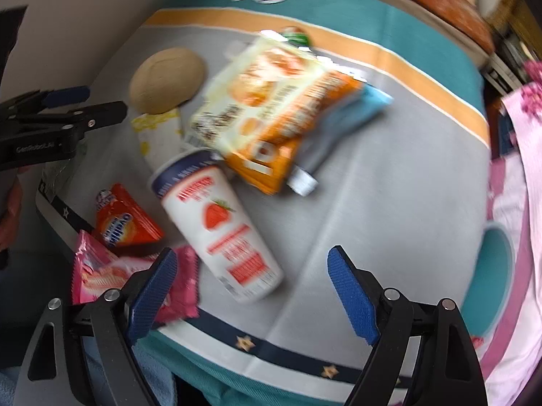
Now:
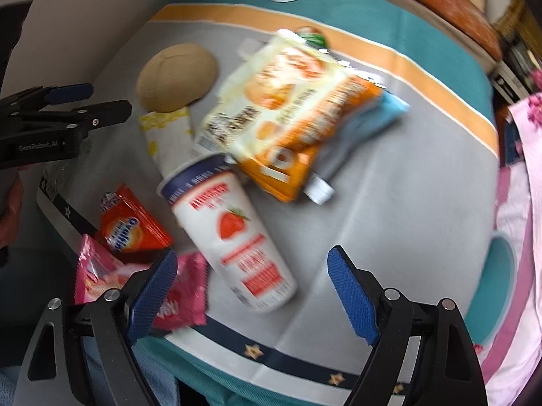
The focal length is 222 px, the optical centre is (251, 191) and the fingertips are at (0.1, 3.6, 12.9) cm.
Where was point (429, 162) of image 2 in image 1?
[416, 153]
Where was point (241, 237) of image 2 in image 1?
[225, 227]
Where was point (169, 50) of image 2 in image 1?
[160, 54]
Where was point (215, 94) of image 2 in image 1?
[202, 94]
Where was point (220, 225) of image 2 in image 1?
[205, 216]
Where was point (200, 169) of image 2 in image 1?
[186, 164]
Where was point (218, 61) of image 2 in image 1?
[206, 64]
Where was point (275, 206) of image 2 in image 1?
[261, 199]
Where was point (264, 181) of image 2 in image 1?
[248, 175]
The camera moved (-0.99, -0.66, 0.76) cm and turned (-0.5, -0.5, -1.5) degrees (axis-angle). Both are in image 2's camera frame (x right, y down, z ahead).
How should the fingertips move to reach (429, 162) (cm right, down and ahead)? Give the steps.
Match in image 1: (416, 153)
Lens distortion: too large to triangulate
Depth by eye ≈ 17.3 cm
Right of the camera ≈ 18.3 cm
Down from the camera ≈ -3.1 cm
From the fingertips = (right, down, depth) - fingertips = (18.3, -3.1, 17.3) - (0.1, 3.6, 12.9) = (18.2, -6.7, 4.4) cm
If I closed now, would that point be between the fingertips? no
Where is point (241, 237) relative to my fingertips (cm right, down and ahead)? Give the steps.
Match in image 1: (225, 227)
Lens distortion: small
Without the rotation = (225, 227) rotated by (0.5, 0.5, 1.5) degrees = (226, 224)
Disparity in x = 226 - 241 = -15 px
Pixels from centre = 226 - 251 = -25 px
Depth = (focal length * move right - pixels from centre * move ahead) / disparity = (222 * (-0.99) - (-25) * 0.76) / (-15) = (-219.78 - (-19)) / (-15) = -200.78 / (-15) = 13.4 cm
Right of the camera = (x - centre x) * depth / focal length = (241 - 251) * 13.4 / 222 = -0.6 cm
Down from the camera = (y - centre y) * depth / focal length = (237 - 191) * 13.4 / 222 = 2.8 cm
From the fingertips = (right, down, depth) - fingertips = (-0.6, 2.8, 13.4) - (0.1, 3.6, 12.9) = (-0.7, -0.8, 0.5) cm
If I closed now, would that point be between the fingertips? maybe
